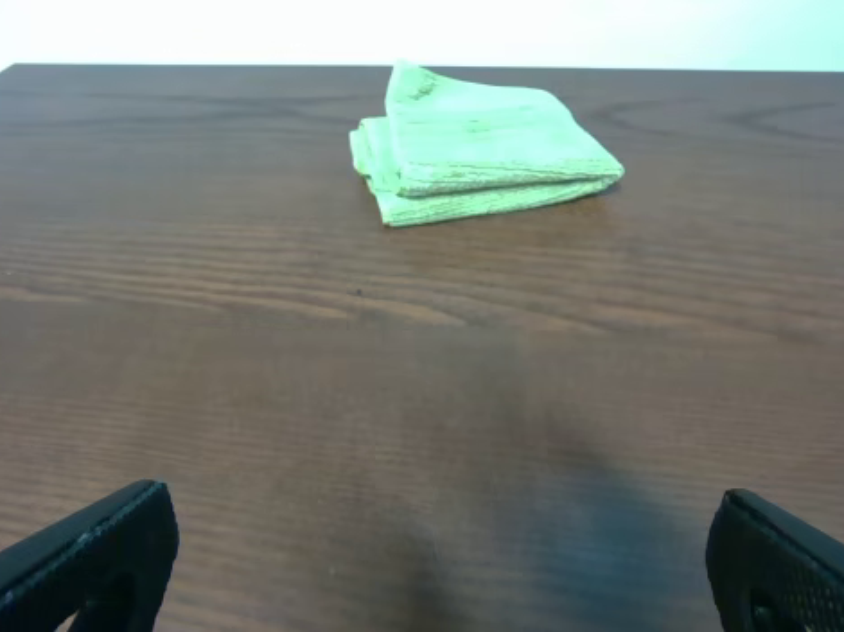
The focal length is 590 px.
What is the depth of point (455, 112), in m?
0.411
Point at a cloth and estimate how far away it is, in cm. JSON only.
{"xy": [474, 148], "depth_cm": 37.8}
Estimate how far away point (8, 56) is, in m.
0.630
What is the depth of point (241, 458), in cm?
25.8
